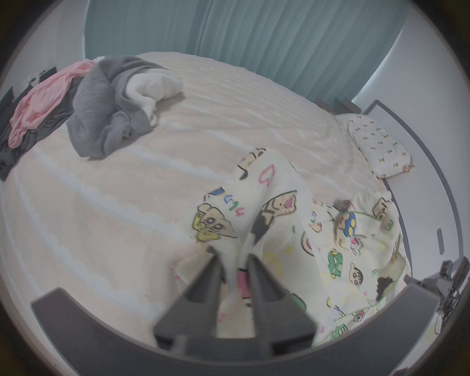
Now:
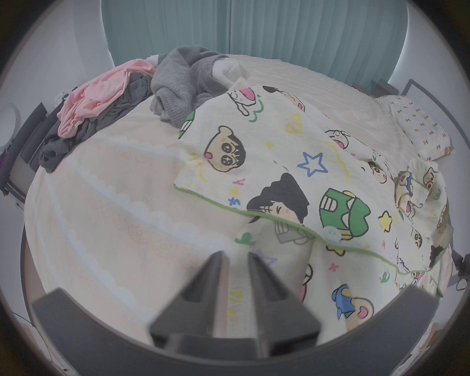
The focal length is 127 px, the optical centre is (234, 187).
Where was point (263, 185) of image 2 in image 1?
moved
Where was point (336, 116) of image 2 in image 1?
[274, 136]
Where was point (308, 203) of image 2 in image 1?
moved
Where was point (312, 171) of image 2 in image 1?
moved
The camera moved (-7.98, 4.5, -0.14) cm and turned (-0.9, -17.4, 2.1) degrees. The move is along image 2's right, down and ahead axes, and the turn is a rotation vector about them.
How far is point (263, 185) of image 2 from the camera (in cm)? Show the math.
Match in image 1: it moved, so can't triangulate
Estimated depth ≈ 11.0 cm
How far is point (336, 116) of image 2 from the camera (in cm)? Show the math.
Match in image 1: (274, 136)
Lens distortion: too large to triangulate
Estimated depth ≈ 21.4 cm
